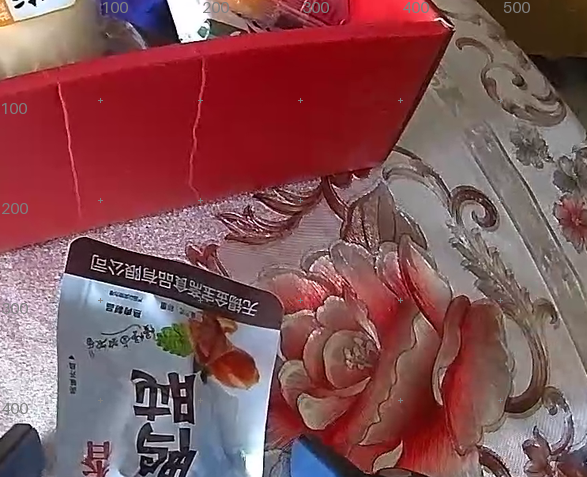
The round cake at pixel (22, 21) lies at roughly 16.8 centimeters from the camera.
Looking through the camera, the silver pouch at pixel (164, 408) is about 14.1 centimeters away.
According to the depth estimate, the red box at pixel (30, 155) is 13.9 centimeters from the camera.
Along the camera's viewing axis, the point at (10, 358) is 15.3 centimeters out.
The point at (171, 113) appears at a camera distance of 14.9 centimeters.
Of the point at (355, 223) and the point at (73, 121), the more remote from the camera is the point at (355, 223).
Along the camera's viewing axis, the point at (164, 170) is 17.0 centimeters out.
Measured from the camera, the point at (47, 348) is 15.8 centimeters away.
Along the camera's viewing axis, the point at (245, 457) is 14.9 centimeters out.
